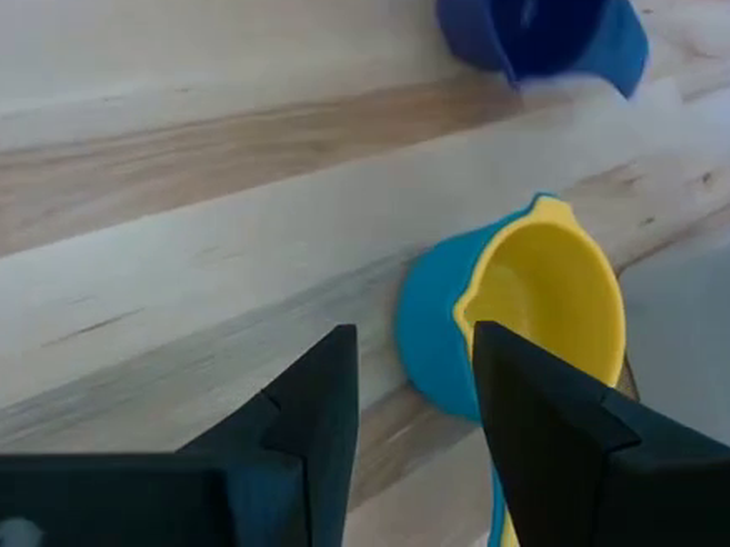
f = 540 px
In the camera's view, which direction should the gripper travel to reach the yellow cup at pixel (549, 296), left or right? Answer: right
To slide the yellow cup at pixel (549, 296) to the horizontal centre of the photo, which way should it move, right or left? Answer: left
